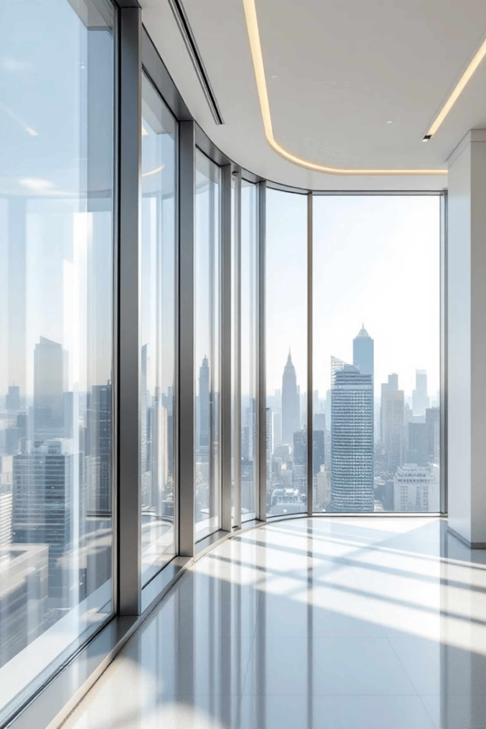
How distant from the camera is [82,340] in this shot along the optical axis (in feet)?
11.8

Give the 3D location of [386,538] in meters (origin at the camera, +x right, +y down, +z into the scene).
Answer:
(1.44, 1.74, 6.85)

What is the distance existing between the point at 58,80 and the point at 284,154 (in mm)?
3914

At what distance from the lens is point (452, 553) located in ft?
20.2

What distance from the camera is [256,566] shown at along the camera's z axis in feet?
18.5

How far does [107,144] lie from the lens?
4.01 m

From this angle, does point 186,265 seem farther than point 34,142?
Yes

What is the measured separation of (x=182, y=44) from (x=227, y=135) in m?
1.73

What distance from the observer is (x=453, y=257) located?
6.99 m

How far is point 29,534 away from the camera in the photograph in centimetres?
288

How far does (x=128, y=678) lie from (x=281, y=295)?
528 cm

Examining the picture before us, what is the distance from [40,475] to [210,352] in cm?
371

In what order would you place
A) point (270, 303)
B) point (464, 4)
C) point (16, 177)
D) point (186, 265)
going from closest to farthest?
point (16, 177), point (464, 4), point (186, 265), point (270, 303)

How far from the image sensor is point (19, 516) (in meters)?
2.76

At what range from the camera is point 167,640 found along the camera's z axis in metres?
3.98

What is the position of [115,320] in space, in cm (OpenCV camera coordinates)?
(-78, -26, 413)

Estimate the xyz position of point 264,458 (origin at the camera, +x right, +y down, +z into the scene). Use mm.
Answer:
(250, 1073, 7797)

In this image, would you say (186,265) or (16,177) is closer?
(16,177)

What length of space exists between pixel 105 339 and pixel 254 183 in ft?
14.2

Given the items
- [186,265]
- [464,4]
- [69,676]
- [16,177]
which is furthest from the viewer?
[186,265]

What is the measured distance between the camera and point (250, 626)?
166 inches

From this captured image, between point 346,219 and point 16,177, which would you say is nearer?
point 16,177

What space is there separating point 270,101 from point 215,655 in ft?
13.8
